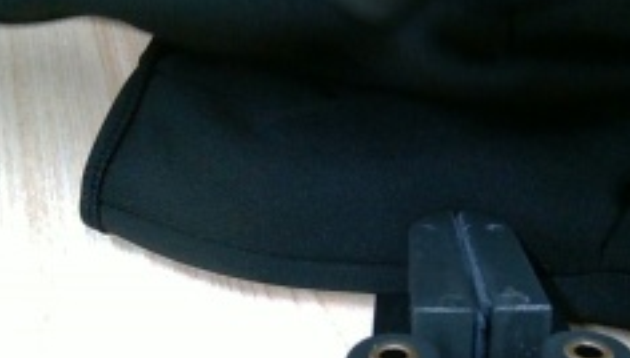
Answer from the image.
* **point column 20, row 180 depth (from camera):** 16.0 centimeters
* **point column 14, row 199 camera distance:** 15.7 centimeters
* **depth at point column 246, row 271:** 10.8 centimeters
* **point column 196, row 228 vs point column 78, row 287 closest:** Point column 196, row 228
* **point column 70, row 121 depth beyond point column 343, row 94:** 3.8 centimeters
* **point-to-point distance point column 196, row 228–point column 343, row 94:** 4.3 centimeters
